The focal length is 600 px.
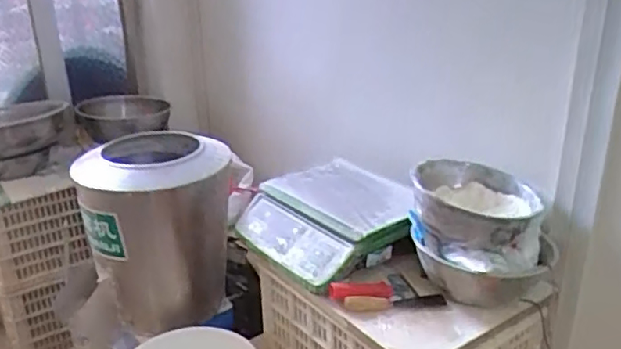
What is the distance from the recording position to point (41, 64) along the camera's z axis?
1.818 metres

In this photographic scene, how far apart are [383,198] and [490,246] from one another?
29.9cm

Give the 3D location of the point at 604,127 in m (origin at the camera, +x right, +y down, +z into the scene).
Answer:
(0.503, -0.081, 1.021)

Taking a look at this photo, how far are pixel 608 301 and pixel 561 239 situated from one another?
16.1cm

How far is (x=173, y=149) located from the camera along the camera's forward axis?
1.345m

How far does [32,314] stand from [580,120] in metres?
1.440

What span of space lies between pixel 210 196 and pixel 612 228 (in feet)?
2.639

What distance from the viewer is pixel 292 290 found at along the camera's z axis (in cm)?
114.9

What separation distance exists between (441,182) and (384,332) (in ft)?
0.947

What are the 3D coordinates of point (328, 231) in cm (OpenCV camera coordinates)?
(3.4, 10.4, 109.1)

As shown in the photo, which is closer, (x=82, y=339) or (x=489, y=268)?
(x=489, y=268)

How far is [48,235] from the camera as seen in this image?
57.96 inches

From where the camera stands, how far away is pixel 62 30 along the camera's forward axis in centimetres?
169.9

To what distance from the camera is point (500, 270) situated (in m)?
0.940

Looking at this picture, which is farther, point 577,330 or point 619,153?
point 577,330

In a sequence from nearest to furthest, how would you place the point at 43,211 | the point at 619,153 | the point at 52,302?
the point at 619,153 → the point at 43,211 → the point at 52,302

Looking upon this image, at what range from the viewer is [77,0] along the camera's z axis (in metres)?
1.609

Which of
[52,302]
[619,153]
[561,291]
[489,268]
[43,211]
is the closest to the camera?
[489,268]

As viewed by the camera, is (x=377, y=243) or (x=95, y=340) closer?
(x=377, y=243)

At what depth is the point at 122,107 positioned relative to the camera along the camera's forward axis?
5.393ft

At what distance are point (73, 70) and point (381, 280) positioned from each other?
3.972ft

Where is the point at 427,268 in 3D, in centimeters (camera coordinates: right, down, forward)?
(20.2, 16.3, 102.9)

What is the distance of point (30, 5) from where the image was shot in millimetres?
1684
